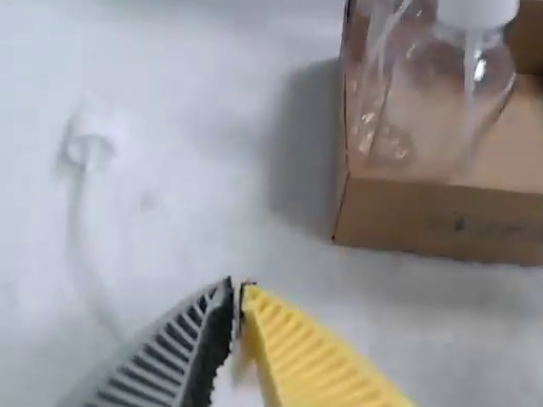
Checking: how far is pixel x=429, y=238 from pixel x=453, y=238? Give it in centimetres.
1.1 centimetres
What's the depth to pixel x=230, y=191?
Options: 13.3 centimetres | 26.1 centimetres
26.1 centimetres
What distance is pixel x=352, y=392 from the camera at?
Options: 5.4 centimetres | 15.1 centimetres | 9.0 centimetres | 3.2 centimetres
9.0 centimetres
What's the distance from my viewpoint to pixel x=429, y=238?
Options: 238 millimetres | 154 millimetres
238 millimetres
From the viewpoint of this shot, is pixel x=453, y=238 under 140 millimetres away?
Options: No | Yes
No
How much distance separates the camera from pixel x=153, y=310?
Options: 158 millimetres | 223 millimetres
223 millimetres
